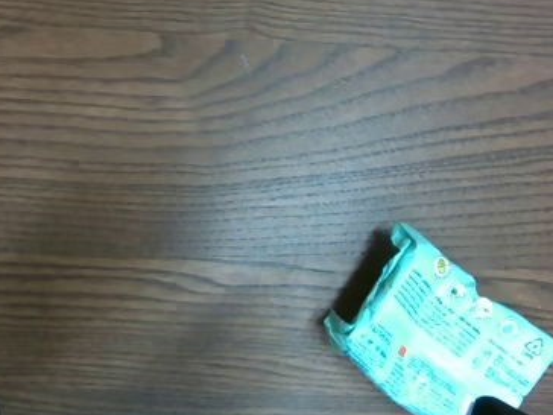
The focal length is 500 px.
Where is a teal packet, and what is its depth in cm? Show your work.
Position in the image: (442, 347)
Edge pixels: (398, 402), (480, 296)
Size in pixels = √((480 - 398)² + (402 - 296)²) = 134 px
Actual size ≈ 6.8 cm
Depth = focal length · actual size / size in pixels = 500 · 6.8 / 134 = 25.4 cm
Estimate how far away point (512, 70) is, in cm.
27.5
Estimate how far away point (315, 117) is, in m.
0.270
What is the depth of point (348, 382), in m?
0.271
